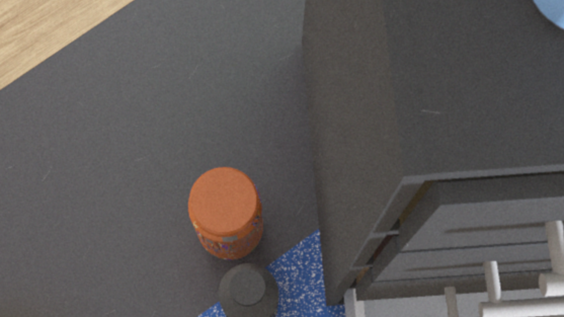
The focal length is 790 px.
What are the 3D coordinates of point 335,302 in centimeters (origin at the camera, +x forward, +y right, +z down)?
(75.8, 5.2, 13.9)

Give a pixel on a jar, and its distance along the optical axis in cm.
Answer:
(226, 213), 69.0 cm

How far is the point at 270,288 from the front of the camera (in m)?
0.680

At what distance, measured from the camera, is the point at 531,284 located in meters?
0.630

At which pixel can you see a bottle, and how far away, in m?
[249, 297], 0.649 m

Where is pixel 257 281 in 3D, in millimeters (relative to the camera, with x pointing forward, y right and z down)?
(653, -20, 102)

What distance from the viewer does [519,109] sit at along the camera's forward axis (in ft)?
1.122

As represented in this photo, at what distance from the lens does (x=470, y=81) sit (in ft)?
1.134

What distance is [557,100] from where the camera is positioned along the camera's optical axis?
0.343 metres

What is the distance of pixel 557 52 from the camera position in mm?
350

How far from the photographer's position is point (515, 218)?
0.376m

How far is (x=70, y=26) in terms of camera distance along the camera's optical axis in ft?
5.423
